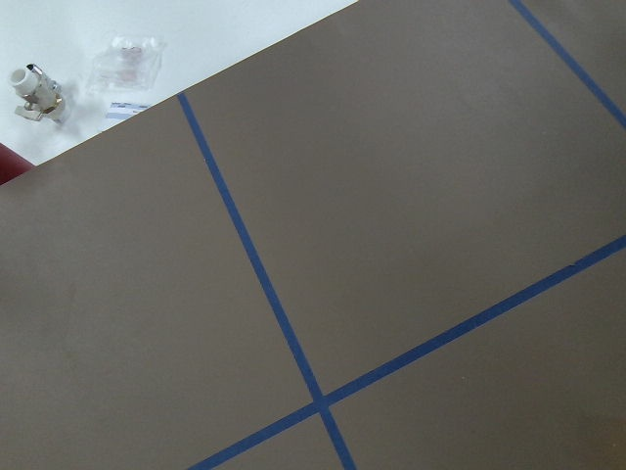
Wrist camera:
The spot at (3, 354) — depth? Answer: ~48.5 centimetres
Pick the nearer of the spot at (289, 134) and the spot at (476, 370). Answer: the spot at (476, 370)
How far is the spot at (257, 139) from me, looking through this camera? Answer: ~52.5 centimetres
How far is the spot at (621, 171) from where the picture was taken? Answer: ~45.1 centimetres
